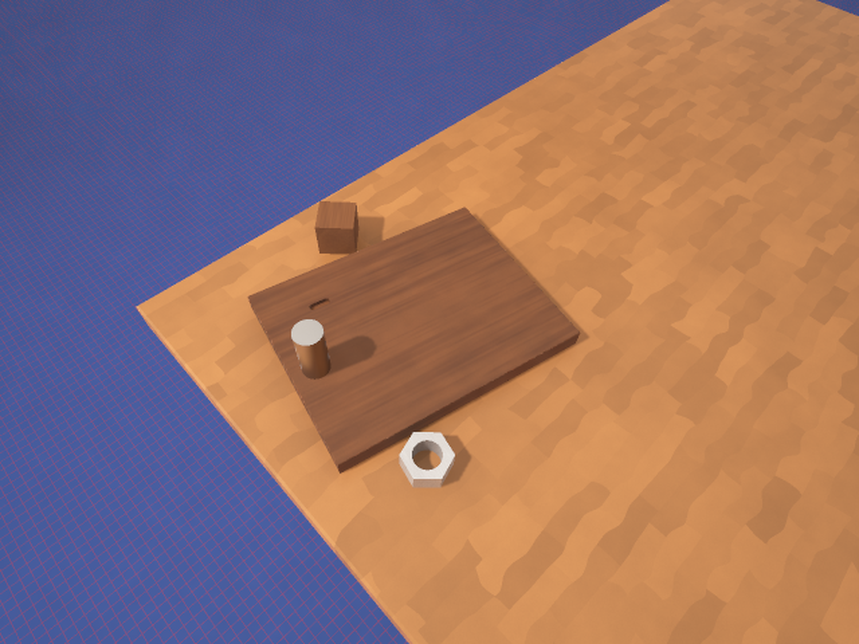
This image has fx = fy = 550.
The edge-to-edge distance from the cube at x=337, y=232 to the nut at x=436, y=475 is 0.18m.
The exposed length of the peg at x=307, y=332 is 0.04m.
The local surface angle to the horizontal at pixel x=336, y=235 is 89 degrees.
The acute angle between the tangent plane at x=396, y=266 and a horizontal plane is 0 degrees.
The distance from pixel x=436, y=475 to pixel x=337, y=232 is 0.22m.
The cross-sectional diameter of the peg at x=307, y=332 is 0.02m.
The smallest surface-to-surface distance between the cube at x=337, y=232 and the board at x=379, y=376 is 0.01m.
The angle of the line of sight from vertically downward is 35 degrees.
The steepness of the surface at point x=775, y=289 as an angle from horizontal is 0 degrees.
